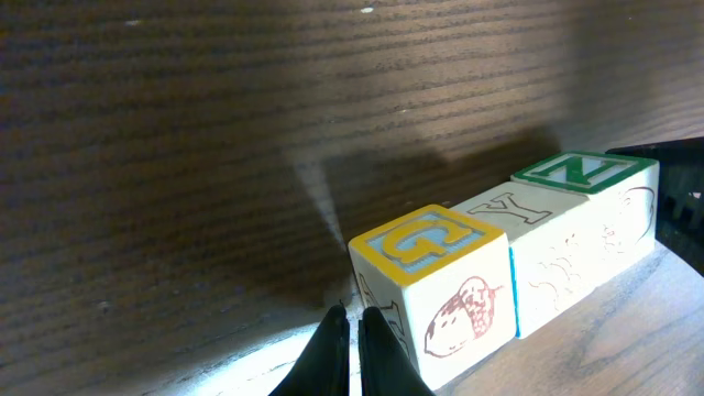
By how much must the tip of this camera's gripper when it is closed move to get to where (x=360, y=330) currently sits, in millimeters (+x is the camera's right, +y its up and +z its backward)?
(2, 3, 12)

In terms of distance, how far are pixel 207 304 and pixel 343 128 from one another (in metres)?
0.054

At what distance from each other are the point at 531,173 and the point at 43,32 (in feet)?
0.412

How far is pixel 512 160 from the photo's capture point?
118 millimetres

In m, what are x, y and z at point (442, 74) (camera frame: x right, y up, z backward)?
(0.025, 0.035, -0.099)

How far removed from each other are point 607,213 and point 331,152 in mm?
75

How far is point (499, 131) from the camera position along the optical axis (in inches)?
4.46

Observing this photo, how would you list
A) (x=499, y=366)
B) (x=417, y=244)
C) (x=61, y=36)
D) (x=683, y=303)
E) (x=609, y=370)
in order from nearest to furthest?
(x=61, y=36) → (x=417, y=244) → (x=499, y=366) → (x=609, y=370) → (x=683, y=303)

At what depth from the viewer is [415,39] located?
0.093 m

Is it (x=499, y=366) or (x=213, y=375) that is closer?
(x=213, y=375)

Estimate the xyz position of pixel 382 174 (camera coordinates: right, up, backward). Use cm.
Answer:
(0.7, 0.7, -9.8)

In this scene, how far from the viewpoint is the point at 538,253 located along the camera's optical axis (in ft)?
0.280

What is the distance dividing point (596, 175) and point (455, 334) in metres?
0.063

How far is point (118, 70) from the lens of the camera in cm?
6.8

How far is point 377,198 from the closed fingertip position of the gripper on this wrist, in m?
0.035

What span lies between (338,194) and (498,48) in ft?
0.215

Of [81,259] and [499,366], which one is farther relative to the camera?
[499,366]

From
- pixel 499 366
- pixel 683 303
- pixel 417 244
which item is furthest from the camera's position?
pixel 683 303

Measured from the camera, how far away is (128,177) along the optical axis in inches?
2.85

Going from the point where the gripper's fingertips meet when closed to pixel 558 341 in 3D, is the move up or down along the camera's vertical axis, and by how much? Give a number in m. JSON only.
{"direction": "down", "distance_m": 0.029}

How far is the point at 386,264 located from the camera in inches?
3.17

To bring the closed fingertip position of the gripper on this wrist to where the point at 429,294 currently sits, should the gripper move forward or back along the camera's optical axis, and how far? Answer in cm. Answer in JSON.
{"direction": "back", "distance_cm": 2.2}

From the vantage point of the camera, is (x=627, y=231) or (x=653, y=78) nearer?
(x=627, y=231)

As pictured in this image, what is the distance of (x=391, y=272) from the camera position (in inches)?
3.05

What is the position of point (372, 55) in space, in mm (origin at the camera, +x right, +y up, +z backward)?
(4, 36, -89)

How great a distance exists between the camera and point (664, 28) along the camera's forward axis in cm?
13.9

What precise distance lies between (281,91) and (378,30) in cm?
3.0
